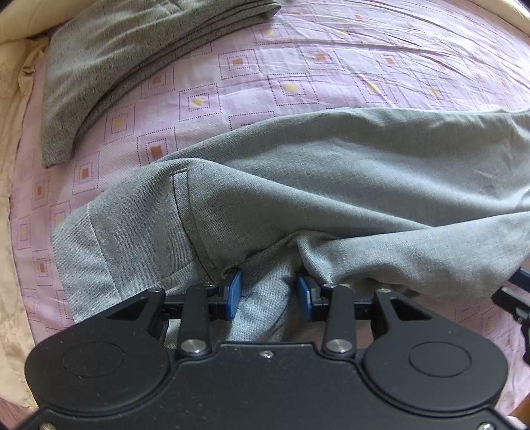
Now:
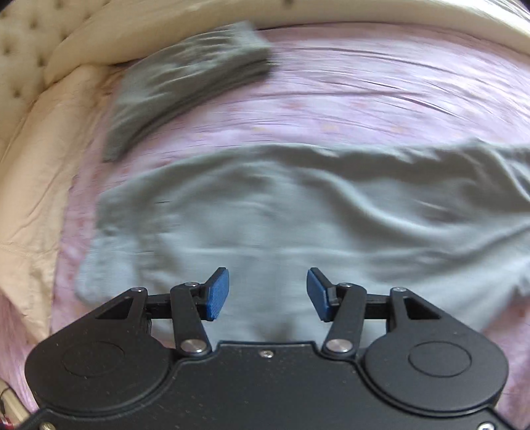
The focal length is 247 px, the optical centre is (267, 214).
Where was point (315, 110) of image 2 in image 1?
[348, 64]
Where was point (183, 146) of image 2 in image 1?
[173, 119]
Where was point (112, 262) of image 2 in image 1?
hidden
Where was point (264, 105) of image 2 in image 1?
[280, 55]
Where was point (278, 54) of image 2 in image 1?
out of view
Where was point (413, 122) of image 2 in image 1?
[443, 85]
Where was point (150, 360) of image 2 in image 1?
on the gripper
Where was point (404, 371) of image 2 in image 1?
on the gripper
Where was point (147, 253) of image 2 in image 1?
hidden
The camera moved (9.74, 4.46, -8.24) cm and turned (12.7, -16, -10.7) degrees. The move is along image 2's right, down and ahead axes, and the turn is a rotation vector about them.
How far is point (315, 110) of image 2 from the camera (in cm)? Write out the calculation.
Match in image 1: (348, 64)
Lens distortion: too large to triangulate
Depth by eye ≈ 27.4 cm
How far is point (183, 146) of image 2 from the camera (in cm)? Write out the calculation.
Match in image 1: (173, 119)
Lens distortion: too large to triangulate
Depth by eye ≈ 29.6 cm
